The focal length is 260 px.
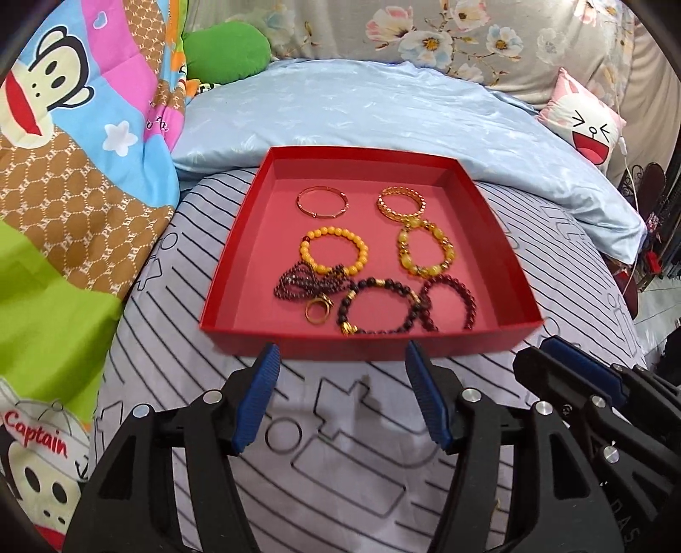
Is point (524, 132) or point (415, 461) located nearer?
point (415, 461)

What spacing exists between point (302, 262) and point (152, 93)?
44.5 centimetres

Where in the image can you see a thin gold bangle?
(322, 202)

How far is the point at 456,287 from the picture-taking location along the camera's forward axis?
0.226 meters

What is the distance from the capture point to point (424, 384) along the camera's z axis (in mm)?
91

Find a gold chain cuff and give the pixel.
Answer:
(401, 204)

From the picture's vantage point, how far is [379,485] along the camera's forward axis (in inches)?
5.19

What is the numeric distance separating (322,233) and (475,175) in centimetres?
26.3

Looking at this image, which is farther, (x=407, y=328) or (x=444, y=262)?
(x=444, y=262)

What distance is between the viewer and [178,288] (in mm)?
215

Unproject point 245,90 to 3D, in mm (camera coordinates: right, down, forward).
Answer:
(-248, -484, 524)

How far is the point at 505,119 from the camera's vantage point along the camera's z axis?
1.839ft

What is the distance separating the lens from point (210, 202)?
295mm

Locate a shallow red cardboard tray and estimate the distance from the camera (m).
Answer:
[502,247], 0.209 m

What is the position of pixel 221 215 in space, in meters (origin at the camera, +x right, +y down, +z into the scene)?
(-0.140, -0.072, 0.281)

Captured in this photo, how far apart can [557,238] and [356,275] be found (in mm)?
320

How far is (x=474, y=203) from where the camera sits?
25.8 cm

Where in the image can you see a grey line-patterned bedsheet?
[575,272]

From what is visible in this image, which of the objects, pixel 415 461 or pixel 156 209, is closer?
pixel 415 461

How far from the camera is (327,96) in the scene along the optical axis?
470 millimetres

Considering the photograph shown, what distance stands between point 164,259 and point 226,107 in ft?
1.268

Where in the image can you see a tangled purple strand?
(298, 285)
